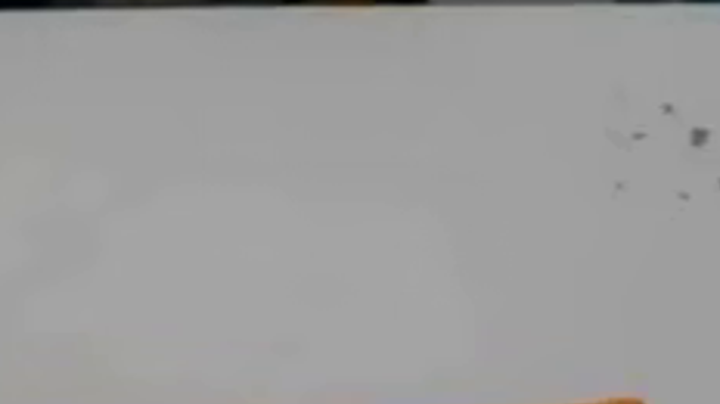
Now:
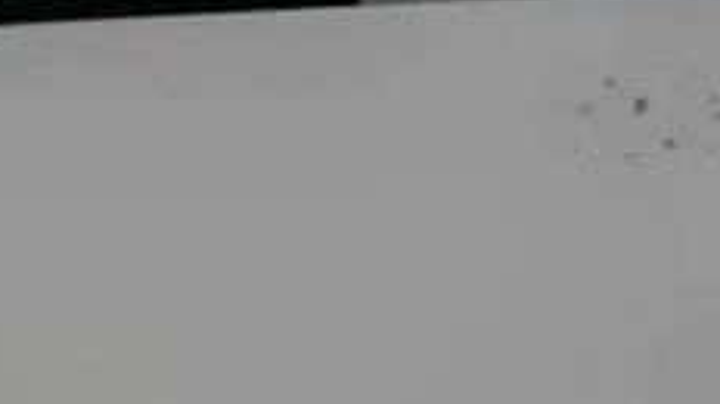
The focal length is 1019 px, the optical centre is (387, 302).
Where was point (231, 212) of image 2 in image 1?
[269, 235]
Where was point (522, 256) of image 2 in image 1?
[564, 304]
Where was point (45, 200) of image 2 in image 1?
[84, 208]
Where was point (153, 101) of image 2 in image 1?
[200, 102]
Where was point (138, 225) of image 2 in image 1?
[174, 243]
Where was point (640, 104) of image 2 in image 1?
[700, 135]
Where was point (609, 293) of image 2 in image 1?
[651, 353]
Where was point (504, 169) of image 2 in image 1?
[552, 202]
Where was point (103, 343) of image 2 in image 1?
[131, 374]
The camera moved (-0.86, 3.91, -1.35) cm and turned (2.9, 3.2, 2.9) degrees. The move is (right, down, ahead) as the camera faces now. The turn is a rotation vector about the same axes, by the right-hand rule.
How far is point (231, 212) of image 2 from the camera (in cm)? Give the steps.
Match in image 1: (269, 235)
Lens distortion: small
Without the rotation = (269, 235) rotated by (-2.9, -3.2, -2.9) degrees = (209, 294)
Disparity in y = 294 - 212 = 82 px
Pixels from centre = 294 - 302 = -8 px
Depth = (focal length × move down - pixels from centre × move ahead) / disparity = (1019 × 3.91 - (-8) × (-1.35)) / 82 = (3984.29 - 10.8) / 82 = 3973.49 / 82 = 48.5 cm
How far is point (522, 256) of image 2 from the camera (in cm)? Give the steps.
Match in image 1: (564, 304)
Lens distortion: small
Without the rotation = (564, 304) rotated by (-2.9, -3.2, -2.9) degrees = (507, 348)
Disparity in y = 348 - 256 = 92 px
Pixels from centre = 348 - 302 = 46 px
Depth = (focal length × move down - pixels from centre × move ahead) / disparity = (1019 × 3.91 - 46 × (-1.35)) / 92 = (3984.29 - (-62.1)) / 92 = 4046.39 / 92 = 44.0 cm
